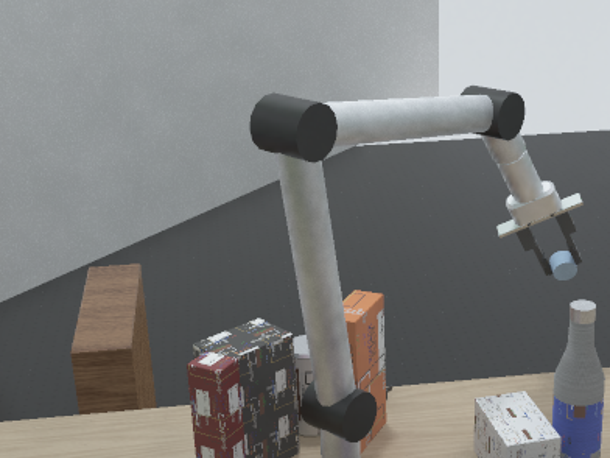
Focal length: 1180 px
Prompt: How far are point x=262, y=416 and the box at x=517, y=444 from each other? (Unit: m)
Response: 0.32 meters

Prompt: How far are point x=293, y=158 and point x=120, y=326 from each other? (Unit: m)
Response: 1.82 meters

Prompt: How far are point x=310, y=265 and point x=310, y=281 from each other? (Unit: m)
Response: 0.02 meters

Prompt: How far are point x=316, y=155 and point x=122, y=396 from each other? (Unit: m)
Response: 1.80 meters

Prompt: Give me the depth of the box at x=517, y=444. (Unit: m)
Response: 1.36 meters

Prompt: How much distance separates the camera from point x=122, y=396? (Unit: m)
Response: 2.87 meters

